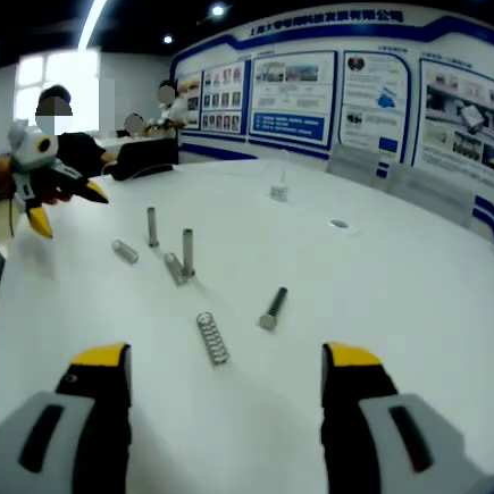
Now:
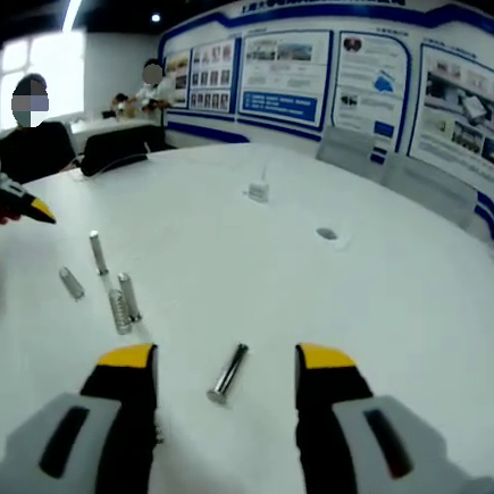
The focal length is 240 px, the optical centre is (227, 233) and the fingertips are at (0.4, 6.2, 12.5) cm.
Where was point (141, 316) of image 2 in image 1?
[194, 272]
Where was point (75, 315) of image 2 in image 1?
[129, 275]
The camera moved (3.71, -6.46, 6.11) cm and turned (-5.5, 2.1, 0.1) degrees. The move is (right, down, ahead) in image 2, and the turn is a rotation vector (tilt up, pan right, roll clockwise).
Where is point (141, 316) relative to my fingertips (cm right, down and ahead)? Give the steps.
Same point in image 1: (194, 272)
Lens distortion: too large to triangulate
Depth ~ 22.5 cm
Right of the camera ~ -8.9 cm
Down from the camera ~ 8.5 cm
Offset = (right, down, depth) - fingertips = (-8.9, 8.5, 22.5) - (0.4, 6.2, 12.5) = (-9.3, 2.3, 10.0) cm
Would the fingertips close on that exact spot? no
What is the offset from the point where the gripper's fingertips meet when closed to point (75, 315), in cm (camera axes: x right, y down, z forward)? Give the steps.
Same point in image 1: (129, 275)
Lens distortion: too large to triangulate
Depth ~ 21.1 cm
Right of the camera ~ -16.5 cm
Down from the camera ~ 8.8 cm
Offset = (right, down, depth) - fingertips = (-16.5, 8.8, 21.1) - (0.4, 6.2, 12.5) = (-16.9, 2.6, 8.6) cm
Would the fingertips close on that exact spot? no
